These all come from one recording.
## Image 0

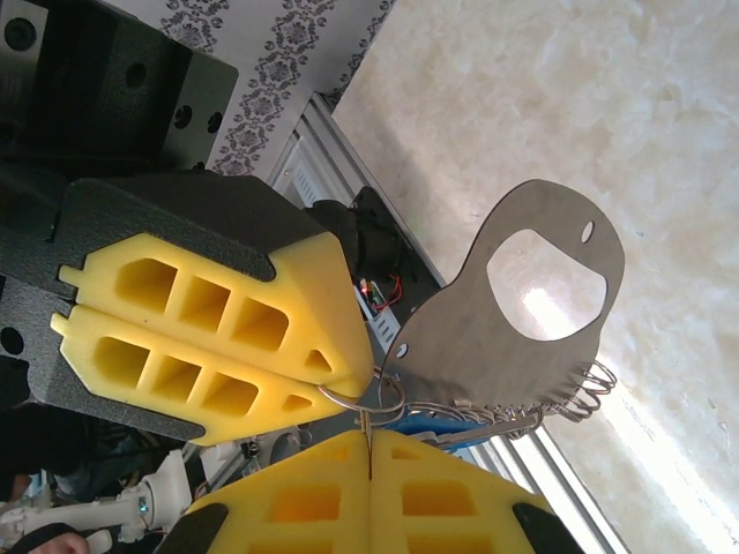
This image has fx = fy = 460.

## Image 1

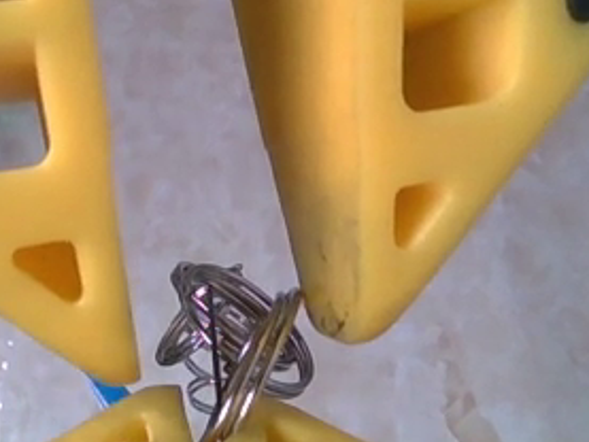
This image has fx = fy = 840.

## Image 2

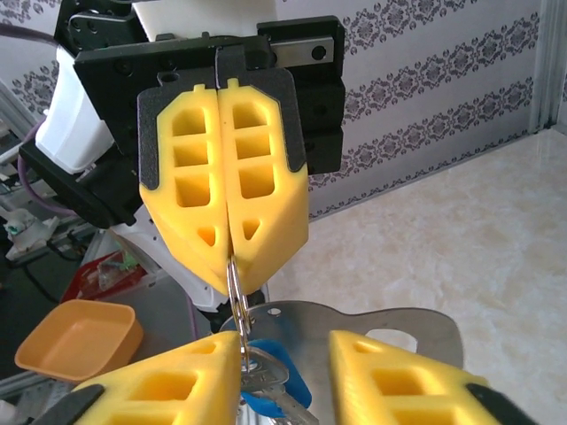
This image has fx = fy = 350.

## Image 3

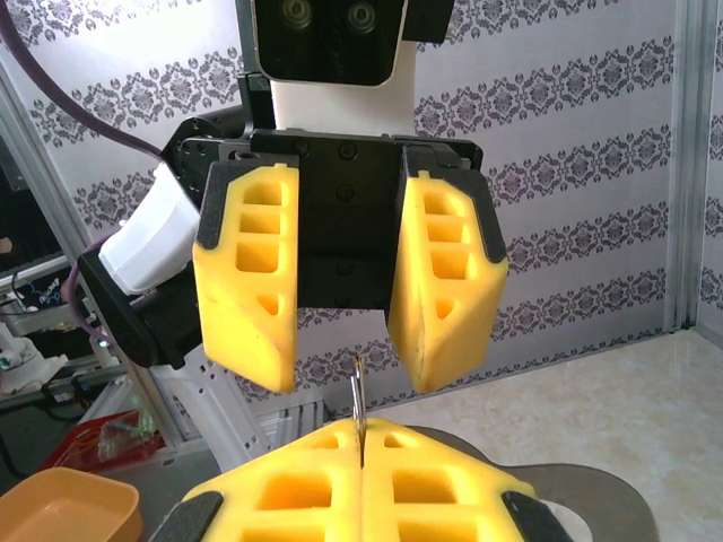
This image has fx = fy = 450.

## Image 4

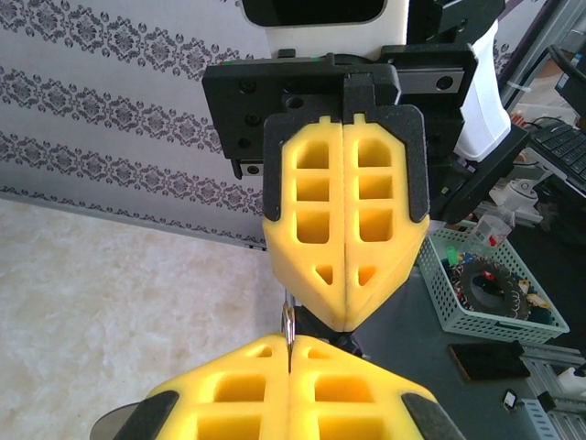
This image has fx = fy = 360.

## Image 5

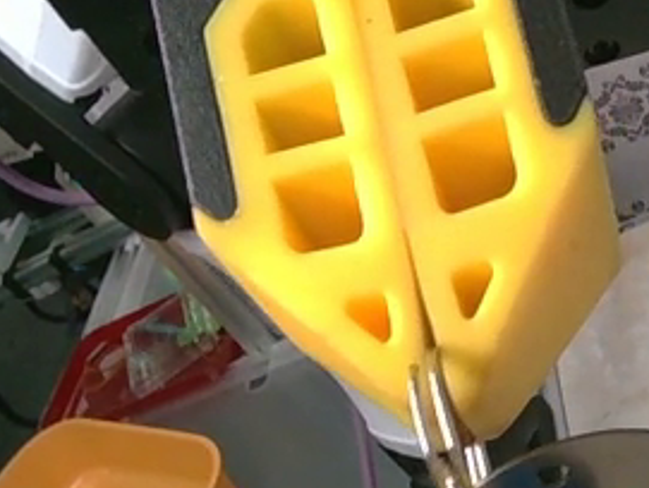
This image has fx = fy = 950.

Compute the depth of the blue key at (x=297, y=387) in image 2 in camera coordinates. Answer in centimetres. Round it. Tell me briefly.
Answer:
Depth: 11 cm.
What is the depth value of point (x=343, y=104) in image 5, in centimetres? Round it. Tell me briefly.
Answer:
Roughly 12 cm from the viewpoint.
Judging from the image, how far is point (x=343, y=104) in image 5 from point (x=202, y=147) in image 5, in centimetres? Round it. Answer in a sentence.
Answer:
The distance is about 2 cm.
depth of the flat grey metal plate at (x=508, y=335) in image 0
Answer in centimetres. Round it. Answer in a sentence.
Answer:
Its depth is about 15 cm.
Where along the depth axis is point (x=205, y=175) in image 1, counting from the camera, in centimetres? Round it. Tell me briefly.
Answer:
Maybe 57 cm.
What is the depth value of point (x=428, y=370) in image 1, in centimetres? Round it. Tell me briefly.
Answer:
Maybe 52 cm.
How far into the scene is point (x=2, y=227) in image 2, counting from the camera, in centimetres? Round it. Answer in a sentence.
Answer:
Point (x=2, y=227) in image 2 sits about 126 cm away.
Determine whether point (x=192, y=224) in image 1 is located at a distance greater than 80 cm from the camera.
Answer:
No
